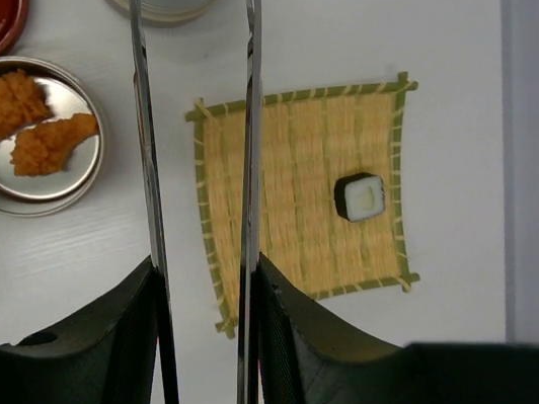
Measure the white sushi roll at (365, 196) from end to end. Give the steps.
True size ≈ 4.7 cm
Edges: (334, 200), (383, 194)
Size in the image = √((383 - 334)² + (200 - 194)²) = 49 px
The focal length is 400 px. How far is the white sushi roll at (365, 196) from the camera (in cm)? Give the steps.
Depth = focal length · true size / size in the image = 400 · 4.7 / 49 = 38.4 cm
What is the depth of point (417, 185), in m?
0.42
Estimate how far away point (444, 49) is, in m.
0.40
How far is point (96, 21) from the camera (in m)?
0.32
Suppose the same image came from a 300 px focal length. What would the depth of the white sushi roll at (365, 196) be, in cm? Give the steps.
Depth = focal length · true size / size in the image = 300 · 4.7 / 49 = 28.8 cm
